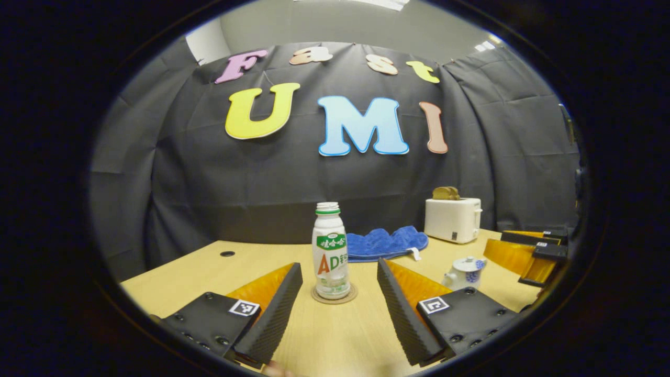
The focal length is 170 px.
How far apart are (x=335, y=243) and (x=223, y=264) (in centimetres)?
41.5

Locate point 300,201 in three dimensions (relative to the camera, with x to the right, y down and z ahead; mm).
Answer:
(-138, 48, 636)

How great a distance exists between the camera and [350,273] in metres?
0.391

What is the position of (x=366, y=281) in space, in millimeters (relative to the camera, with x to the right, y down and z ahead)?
(71, 243, 336)

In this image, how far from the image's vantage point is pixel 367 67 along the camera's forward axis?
678mm

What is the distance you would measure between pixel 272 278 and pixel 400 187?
0.667 m

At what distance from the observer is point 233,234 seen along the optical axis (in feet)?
2.019

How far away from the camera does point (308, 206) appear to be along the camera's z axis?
0.639 m

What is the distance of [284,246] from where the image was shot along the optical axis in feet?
1.973

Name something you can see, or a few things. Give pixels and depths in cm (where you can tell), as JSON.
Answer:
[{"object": "water bottle", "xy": [330, 251]}, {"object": "coaster", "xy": [338, 300], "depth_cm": 25.5}]

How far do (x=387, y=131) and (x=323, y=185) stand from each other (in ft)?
1.268

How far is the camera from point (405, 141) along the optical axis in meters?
0.686

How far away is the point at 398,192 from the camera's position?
0.674 meters

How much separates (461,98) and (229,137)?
4.698ft

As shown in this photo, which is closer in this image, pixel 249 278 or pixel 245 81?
pixel 249 278

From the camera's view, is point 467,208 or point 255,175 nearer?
point 467,208

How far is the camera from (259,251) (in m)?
0.537

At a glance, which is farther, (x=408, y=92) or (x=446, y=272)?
(x=408, y=92)
